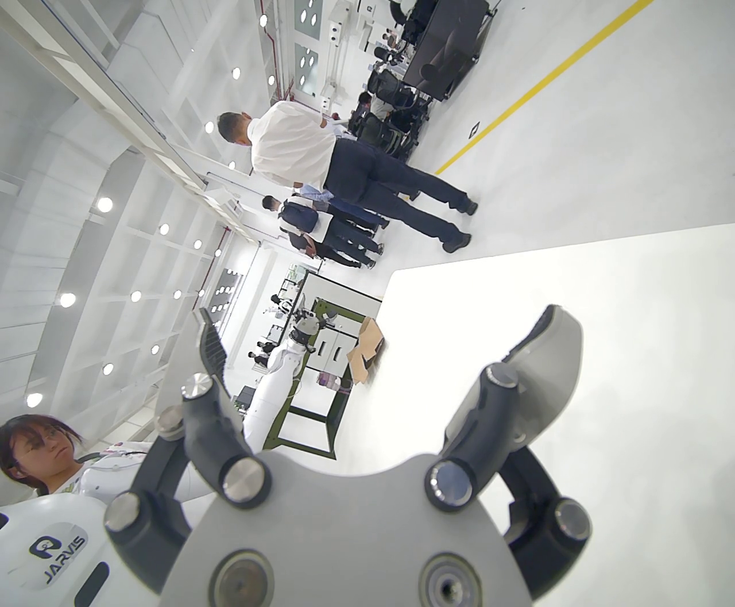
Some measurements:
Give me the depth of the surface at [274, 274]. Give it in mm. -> 5924 mm
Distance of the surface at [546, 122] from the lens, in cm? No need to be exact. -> 143 cm
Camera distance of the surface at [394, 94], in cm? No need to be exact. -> 362 cm
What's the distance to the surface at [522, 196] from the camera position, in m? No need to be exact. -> 1.41 m
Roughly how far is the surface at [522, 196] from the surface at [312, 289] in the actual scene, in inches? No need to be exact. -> 54 in
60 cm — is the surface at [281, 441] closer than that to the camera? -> No
